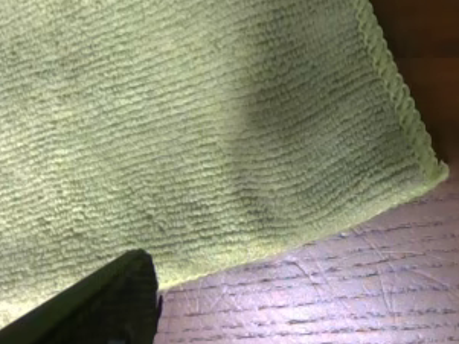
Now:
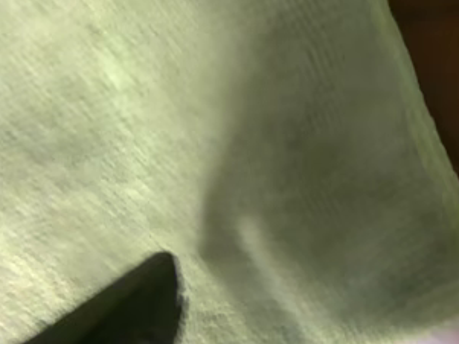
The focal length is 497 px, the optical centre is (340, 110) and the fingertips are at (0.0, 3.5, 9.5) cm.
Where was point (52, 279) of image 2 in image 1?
[54, 183]
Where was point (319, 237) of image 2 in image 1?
[286, 126]
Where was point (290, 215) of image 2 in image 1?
[262, 107]
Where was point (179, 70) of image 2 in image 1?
out of view
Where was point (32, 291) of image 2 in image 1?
[36, 194]
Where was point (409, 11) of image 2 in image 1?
out of view
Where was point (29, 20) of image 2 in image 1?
out of view
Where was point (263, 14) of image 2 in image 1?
out of view
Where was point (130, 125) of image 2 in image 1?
[124, 41]
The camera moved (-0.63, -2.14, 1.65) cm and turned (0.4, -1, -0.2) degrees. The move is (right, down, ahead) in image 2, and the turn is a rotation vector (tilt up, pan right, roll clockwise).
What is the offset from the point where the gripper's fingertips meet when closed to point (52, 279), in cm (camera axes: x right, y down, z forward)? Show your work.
Match in image 1: (54, 183)
Lens distortion: small
With the camera's turn undone = (54, 183) rotated by (-0.4, 1, 0.2) degrees = (65, 185)
Parallax in y = 185 − 279 = -94 px
Pixels from centre = 185 − 110 = 75 px
Depth = (focal length × move down − pixels from centre × move ahead) ÷ parallax = (497 × (-2.14) − 75 × 1.65) ÷ (-94) = (-1063.58 − 123.75) ÷ (-94) = -1187.33 ÷ (-94) = 12.6 cm
Right of the camera = (x − centre x) × depth ÷ focal length = (52 − 340) × 12.6 ÷ 497 = -7.3 cm
Down from the camera = (y − centre y) × depth ÷ focal length = (279 − 110) × 12.6 ÷ 497 = 4.3 cm
From the fingertips = (right, down, depth) − fingertips = (-7.3, 4.3, 12.6) − (0.0, 3.5, 9.5) = (-7.3, 0.8, 3.1) cm
Between the fingers? no
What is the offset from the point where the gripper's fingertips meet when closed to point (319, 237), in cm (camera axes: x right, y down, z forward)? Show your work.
Match in image 1: (286, 126)
Lens distortion: small
With the camera's turn undone = (286, 126) rotated by (-0.4, 1, 0.2) degrees = (295, 129)
Parallax in y = 129 − 237 = -108 px
Pixels from centre = 129 − 110 = 19 px
Depth = (focal length × move down − pixels from centre × move ahead) ÷ parallax = (497 × (-2.14) − 19 × 1.65) ÷ (-108) = (-1063.58 − 31.35) ÷ (-108) = -1094.93 ÷ (-108) = 10.1 cm
Right of the camera = (x − centre x) × depth ÷ focal length = (319 − 340) × 10.1 ÷ 497 = -0.4 cm
Down from the camera = (y − centre y) × depth ÷ focal length = (237 − 110) × 10.1 ÷ 497 = 2.6 cm
From the fingertips = (right, down, depth) − fingertips = (-0.4, 2.6, 10.1) − (0.0, 3.5, 9.5) = (-0.4, -0.9, 0.6) cm
Between the fingers? maybe
